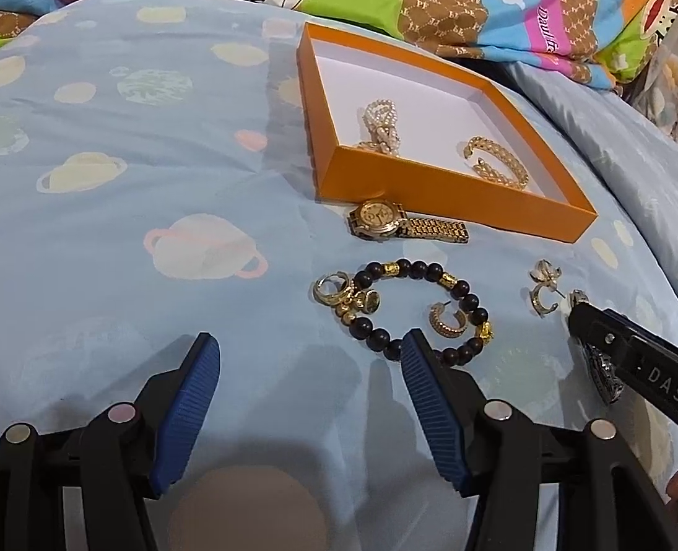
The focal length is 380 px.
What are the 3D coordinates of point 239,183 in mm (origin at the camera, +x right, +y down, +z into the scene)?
(-48, -44, 177)

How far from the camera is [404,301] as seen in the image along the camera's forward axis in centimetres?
16.8

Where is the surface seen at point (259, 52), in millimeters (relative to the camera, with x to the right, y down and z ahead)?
(-65, -189, 279)

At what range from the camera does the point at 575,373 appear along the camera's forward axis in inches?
6.92

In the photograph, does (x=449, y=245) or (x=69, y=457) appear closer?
(x=69, y=457)

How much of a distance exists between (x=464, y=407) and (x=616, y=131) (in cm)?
63.9

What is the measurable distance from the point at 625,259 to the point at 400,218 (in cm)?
25.5

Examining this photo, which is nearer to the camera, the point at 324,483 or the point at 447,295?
the point at 324,483

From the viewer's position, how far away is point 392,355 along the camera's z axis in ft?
0.480

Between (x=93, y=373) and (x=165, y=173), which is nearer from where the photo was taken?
(x=93, y=373)

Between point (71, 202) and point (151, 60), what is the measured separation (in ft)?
0.516

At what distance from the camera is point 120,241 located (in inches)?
5.36

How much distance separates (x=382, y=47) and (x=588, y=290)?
0.902 ft

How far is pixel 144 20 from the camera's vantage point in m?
0.265

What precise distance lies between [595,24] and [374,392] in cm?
93.7

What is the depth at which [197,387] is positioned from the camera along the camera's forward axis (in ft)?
0.312

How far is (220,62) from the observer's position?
0.250m

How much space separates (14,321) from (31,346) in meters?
0.013

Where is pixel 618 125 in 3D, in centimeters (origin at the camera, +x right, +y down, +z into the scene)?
(51.1, -24.9, 50.9)

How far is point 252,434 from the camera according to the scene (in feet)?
0.371

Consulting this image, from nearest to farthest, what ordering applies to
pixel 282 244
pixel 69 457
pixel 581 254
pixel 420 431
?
pixel 69 457
pixel 420 431
pixel 282 244
pixel 581 254

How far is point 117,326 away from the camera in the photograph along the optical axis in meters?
0.116

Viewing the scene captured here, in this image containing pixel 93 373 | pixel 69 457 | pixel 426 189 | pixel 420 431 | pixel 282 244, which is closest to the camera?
pixel 69 457
